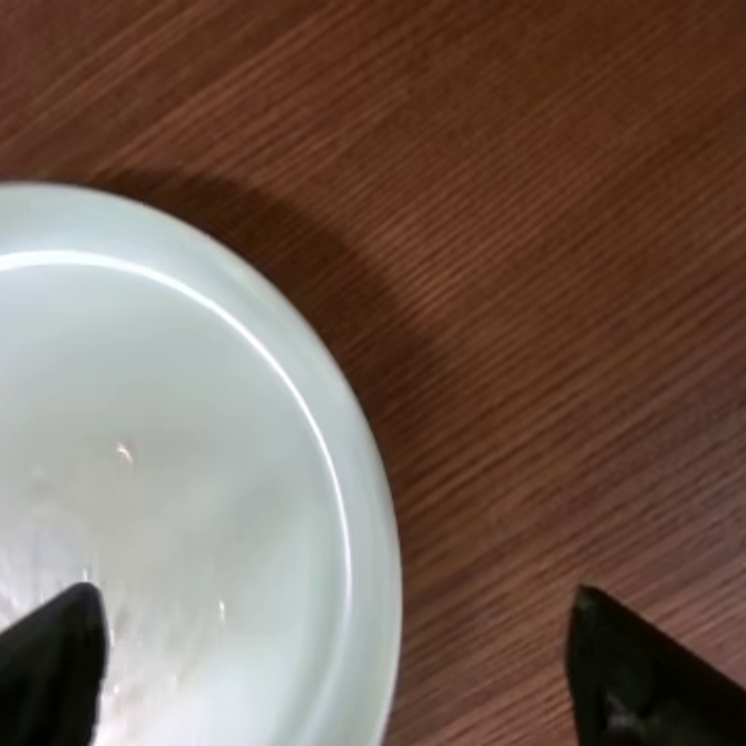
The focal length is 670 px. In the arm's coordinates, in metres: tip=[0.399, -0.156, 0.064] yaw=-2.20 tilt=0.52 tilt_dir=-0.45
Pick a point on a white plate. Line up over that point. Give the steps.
White plate: pixel (25, 405)
Spot straight below the gripper: (362, 545)
Error right in the image ~ -0.090 m
Error up in the image ~ 0.031 m
Image right, in the arm's axes = (cos(yaw), sin(yaw)) = (cos(-2.20), sin(-2.20)) = (-0.589, -0.808)
Image up, in the arm's axes = (-sin(yaw), cos(yaw)) = (0.808, -0.589)
Move = error right * image right + error up * image up = -0.090 * (-0.589, -0.808) + 0.031 * (0.808, -0.589) = (0.078, 0.054) m
Goal = tip + move = (0.399, -0.156) + (0.078, 0.054) = (0.477, -0.102) m
Distance to move = sqrt(0.078**2 + 0.054**2) = 0.095 m
Lined up to begin with (within 0.02 m)? 0.095 >= 0.02, so no
